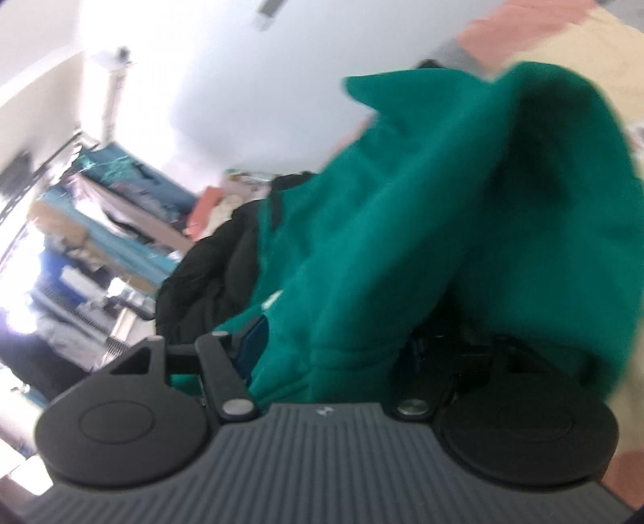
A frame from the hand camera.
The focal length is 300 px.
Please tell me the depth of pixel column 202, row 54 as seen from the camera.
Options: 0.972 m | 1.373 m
1.373 m
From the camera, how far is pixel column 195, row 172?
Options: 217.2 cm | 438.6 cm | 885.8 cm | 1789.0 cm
217.2 cm
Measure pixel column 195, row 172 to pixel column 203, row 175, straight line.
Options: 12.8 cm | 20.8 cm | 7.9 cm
7.9 cm
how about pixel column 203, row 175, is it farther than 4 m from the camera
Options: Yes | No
No
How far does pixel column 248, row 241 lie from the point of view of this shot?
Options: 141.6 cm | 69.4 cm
69.4 cm
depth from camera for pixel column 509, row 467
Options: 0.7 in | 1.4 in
1.4 in
